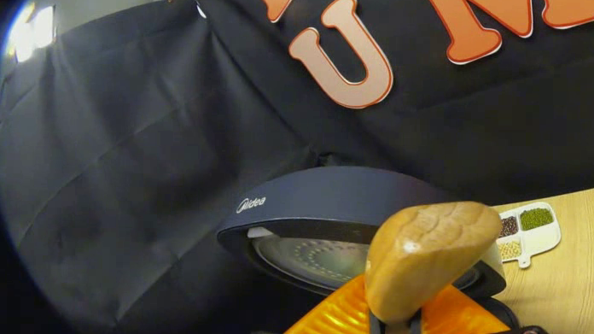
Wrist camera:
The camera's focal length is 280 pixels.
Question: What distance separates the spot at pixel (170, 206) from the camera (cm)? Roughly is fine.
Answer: 80 cm

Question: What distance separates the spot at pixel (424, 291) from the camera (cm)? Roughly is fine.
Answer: 8 cm

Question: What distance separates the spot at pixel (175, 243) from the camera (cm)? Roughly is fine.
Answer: 76 cm

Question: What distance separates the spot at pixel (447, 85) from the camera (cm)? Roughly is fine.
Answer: 49 cm

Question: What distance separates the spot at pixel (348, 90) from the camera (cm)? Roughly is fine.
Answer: 71 cm

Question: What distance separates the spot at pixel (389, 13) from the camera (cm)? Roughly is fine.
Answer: 48 cm

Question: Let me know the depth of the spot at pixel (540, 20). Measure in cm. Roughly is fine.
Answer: 26 cm

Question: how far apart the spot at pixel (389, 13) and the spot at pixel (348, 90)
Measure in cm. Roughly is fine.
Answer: 27 cm

